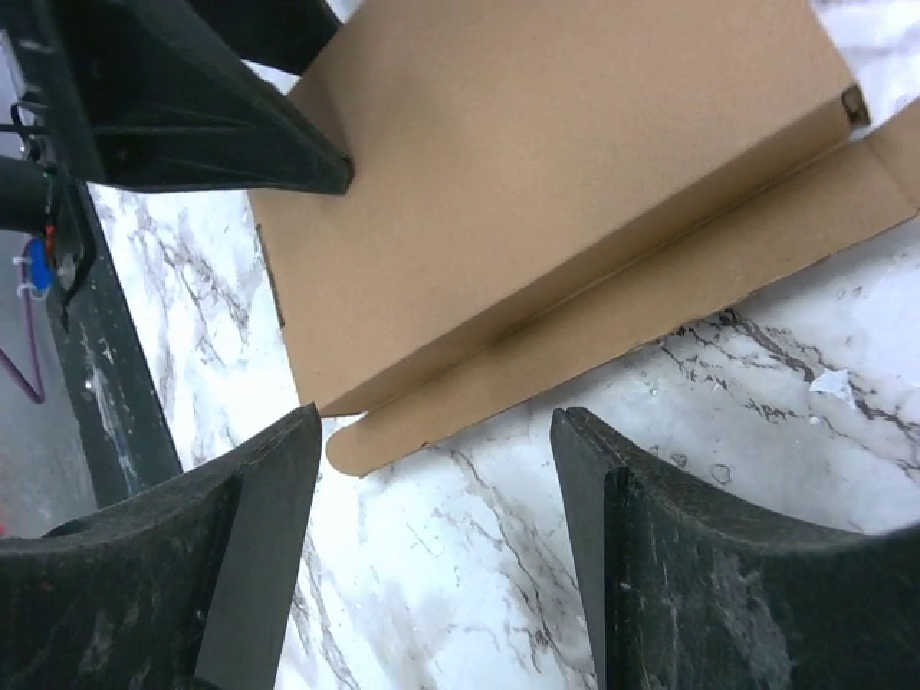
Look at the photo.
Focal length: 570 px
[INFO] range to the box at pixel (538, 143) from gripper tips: 0.082 m
